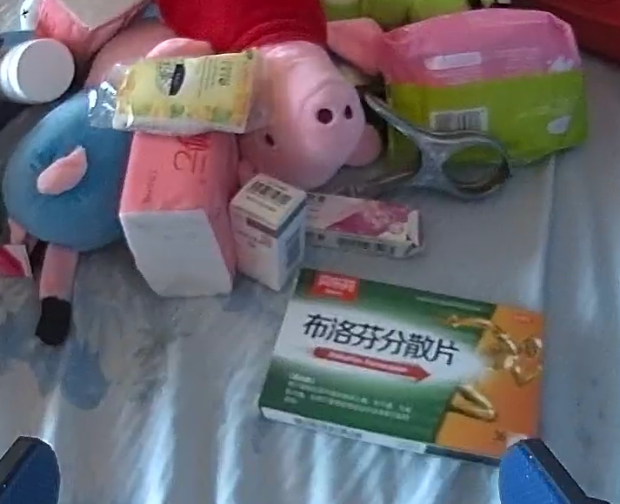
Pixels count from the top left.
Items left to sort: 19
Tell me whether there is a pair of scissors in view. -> Yes, there is.
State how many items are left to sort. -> There are 19 items left to sort.
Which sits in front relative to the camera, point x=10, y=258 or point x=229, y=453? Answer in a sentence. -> It looks like point x=229, y=453 is nearer.
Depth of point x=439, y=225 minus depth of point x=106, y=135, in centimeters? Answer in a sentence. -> I'd say 6.4 cm.
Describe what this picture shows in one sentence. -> A green, white and orange medicine box lies on a pale blue sheet near plush pigs, scissors, small boxes and soft packs, with blue gripper tips at the bottom corners.
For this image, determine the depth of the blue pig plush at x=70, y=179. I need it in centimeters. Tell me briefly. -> Around 25.9 cm.
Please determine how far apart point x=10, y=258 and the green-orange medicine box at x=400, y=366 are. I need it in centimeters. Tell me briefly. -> 25.7 cm or so.
